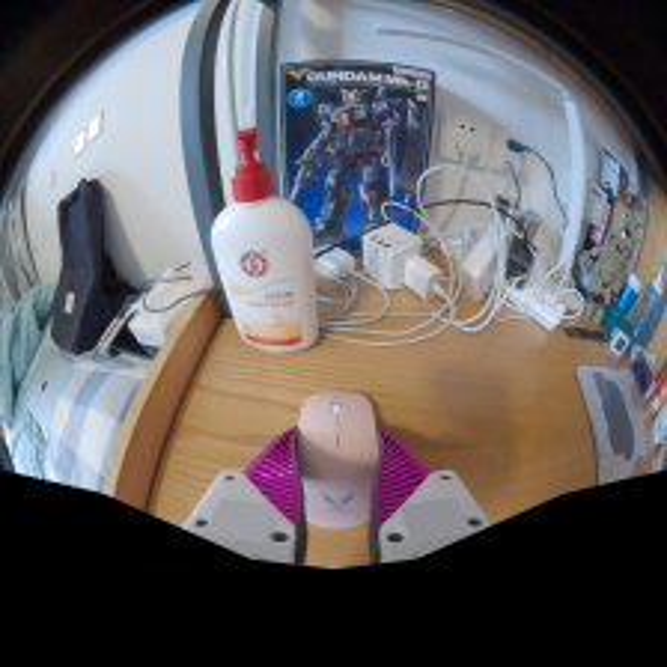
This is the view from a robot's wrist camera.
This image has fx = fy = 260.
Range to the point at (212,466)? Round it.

11 in.

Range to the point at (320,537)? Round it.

9 in.

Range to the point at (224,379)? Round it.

14 in.

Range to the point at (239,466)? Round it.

11 in.

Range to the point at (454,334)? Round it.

17 in.

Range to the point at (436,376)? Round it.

14 in.

